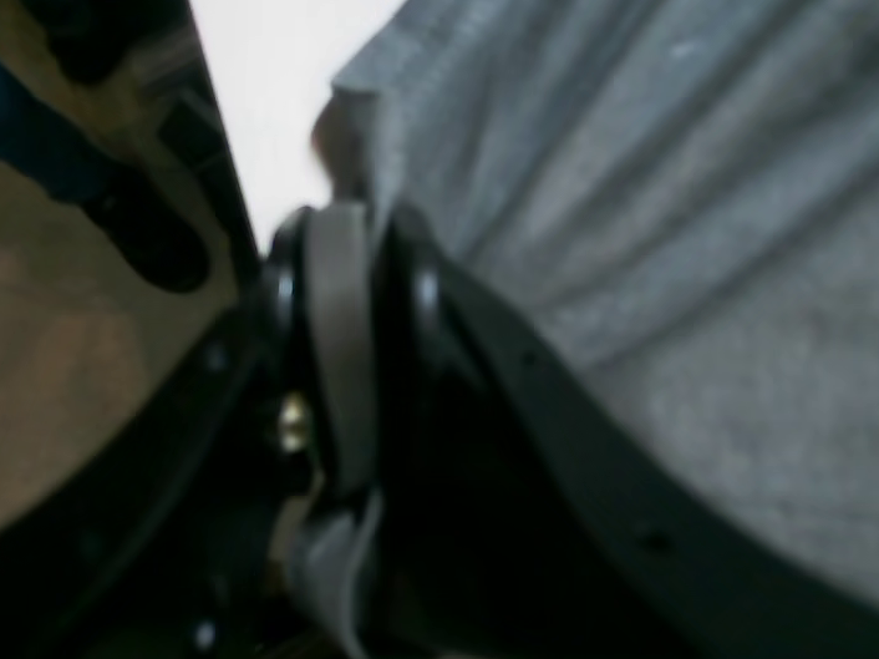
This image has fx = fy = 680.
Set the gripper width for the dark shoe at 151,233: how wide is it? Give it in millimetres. Just about 93 millimetres.
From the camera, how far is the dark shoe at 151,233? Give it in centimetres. 93.5 centimetres or so.
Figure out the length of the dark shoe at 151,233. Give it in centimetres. close to 17.1 centimetres
